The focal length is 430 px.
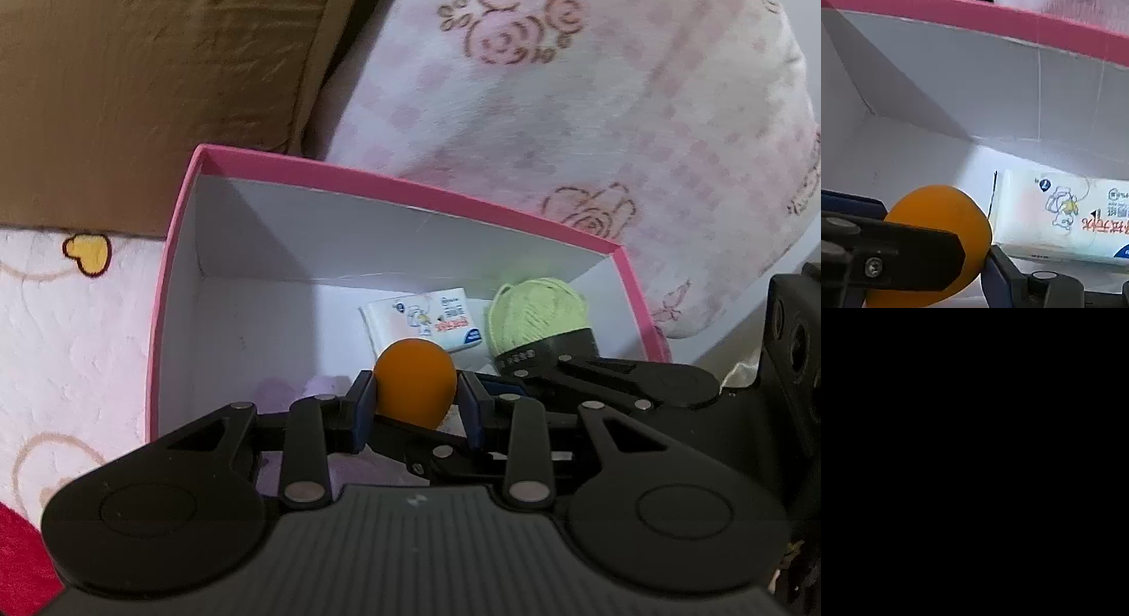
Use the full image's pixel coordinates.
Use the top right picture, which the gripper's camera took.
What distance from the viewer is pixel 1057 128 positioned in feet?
0.693

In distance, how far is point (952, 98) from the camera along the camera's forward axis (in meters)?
0.231

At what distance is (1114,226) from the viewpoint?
20.2 cm

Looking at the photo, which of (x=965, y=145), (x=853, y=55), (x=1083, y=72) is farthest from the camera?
(x=965, y=145)

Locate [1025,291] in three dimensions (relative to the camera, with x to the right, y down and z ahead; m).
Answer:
(0.014, 0.036, 0.110)

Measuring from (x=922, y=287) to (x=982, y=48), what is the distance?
10.9 centimetres

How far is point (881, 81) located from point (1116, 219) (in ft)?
0.487

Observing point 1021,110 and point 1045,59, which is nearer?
point 1045,59

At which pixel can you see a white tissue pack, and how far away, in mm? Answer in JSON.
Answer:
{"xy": [1075, 221], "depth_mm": 207}

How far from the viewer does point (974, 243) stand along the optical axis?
13.4 centimetres

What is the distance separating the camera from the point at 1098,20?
187 millimetres

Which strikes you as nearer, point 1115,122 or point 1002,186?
point 1115,122

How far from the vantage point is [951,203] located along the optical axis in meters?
0.137

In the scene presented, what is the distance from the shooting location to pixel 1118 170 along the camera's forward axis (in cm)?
21.4

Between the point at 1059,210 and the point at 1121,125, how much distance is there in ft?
0.170

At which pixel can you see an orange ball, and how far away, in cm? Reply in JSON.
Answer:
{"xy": [945, 221], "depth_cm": 13.3}

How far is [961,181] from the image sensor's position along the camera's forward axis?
249 mm

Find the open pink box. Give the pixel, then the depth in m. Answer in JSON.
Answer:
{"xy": [1045, 33], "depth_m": 0.166}

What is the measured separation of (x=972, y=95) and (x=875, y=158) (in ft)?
0.264

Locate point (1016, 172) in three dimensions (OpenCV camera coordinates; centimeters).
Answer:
(2.2, 1.0, 22.5)
